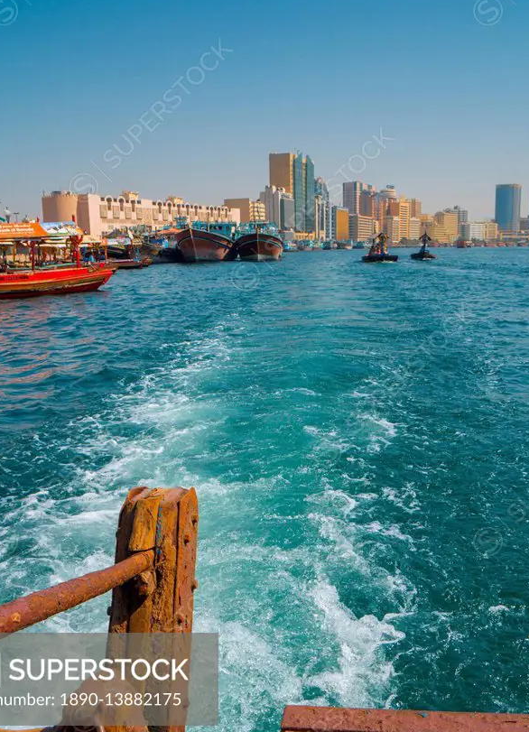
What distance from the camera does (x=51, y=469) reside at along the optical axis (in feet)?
26.6

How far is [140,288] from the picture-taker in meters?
41.4

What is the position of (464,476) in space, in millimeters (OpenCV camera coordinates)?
(2761, 1524, 7539)

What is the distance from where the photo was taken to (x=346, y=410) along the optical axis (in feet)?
33.9

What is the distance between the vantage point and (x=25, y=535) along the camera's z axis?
245 inches

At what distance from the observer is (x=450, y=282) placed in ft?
145

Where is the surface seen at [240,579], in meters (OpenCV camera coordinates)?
(-0.24, 2.10, 5.36)

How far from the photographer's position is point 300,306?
2701 centimetres

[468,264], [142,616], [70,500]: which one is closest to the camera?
[142,616]

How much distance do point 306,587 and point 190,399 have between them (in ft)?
21.8

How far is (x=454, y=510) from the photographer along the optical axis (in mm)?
6648

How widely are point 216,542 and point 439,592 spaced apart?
2360 millimetres

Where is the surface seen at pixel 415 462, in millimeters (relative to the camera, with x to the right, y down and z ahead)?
(2202, 1410, 7959)

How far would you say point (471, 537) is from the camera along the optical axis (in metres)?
6.10

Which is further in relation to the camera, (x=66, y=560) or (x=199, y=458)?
(x=199, y=458)

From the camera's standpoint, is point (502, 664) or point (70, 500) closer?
point (502, 664)

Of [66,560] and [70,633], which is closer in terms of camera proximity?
[70,633]

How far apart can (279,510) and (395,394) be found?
552 cm

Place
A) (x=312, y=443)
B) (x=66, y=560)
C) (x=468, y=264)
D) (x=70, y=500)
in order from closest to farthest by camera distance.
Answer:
1. (x=66, y=560)
2. (x=70, y=500)
3. (x=312, y=443)
4. (x=468, y=264)

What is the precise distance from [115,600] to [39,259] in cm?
5874

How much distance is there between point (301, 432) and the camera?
9043mm

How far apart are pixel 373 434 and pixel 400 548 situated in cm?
328

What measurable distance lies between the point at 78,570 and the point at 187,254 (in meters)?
69.5
